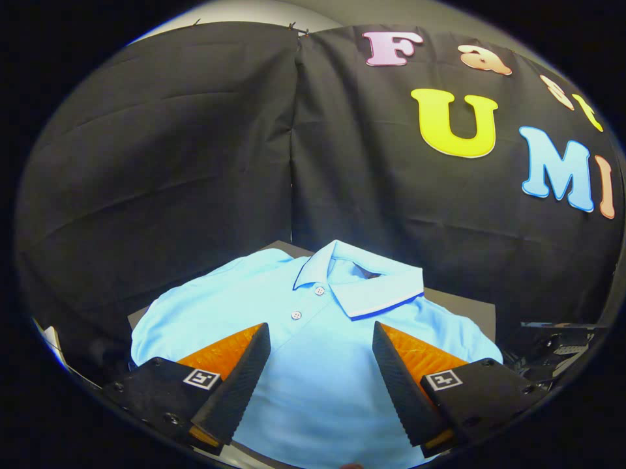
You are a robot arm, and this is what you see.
Using depth, how far is point (434, 253) from point (433, 251)?
0.8cm.
What depth would a depth sensor at the camera report for point (433, 251)?
[A] 72.8cm
[B] 34.6cm
A
Distance of point (452, 125) from the lens?
[A] 195.2cm
[B] 28.9cm
[C] 103.3cm
[D] 54.7cm
D
Which one is closer to the lens, point (248, 335) or point (293, 338), in this image?
[A] point (248, 335)
[B] point (293, 338)
A
I want to know how far point (250, 245) is from the camera.
[A] 21.8cm
[B] 86.8cm
[C] 43.5cm
[D] 173.3cm
B
What's the range from the camera to point (434, 253)?
[A] 140.5cm
[B] 272.4cm
[C] 37.4cm
[D] 72.5cm
D
Need depth of point (216, 160) from the camera.
[A] 40.4cm
[B] 65.0cm
B
